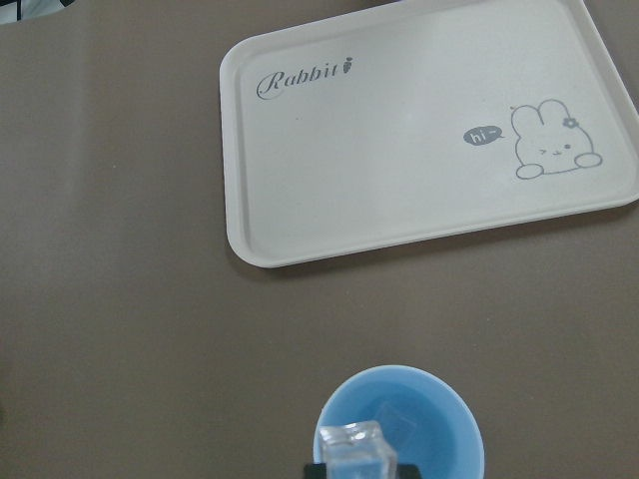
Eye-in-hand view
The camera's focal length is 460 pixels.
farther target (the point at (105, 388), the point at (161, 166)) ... the point at (161, 166)
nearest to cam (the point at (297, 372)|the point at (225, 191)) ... the point at (297, 372)
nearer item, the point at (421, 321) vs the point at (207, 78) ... the point at (421, 321)
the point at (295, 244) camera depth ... 343 millimeters
